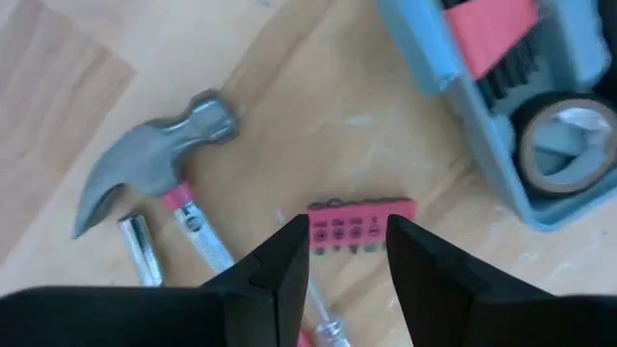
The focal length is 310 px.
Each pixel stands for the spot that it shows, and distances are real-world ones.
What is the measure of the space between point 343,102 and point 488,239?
0.342ft

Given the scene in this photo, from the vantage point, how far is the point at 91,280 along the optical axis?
0.136 meters

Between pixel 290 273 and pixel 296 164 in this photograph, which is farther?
pixel 296 164

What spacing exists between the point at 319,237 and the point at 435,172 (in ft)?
0.207

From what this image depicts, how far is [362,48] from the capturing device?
0.430 ft

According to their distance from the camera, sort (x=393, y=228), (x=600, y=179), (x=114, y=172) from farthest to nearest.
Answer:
(x=600, y=179), (x=114, y=172), (x=393, y=228)

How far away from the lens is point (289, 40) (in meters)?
0.126

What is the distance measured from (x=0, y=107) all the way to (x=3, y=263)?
0.212ft

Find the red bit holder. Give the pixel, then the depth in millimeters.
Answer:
(359, 209), 138 millimeters

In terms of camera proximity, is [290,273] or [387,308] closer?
[290,273]

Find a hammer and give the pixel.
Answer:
(158,158)

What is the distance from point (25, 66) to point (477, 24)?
172 millimetres

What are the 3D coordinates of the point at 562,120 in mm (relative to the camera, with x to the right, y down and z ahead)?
(106, -24, 130)

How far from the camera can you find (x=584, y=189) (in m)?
0.138

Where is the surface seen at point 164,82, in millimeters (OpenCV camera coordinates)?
(-58, -37, 123)

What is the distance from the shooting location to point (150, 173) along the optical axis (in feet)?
0.379

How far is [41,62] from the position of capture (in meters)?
0.116

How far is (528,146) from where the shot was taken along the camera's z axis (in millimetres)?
130

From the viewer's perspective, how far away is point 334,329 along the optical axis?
15.6 centimetres
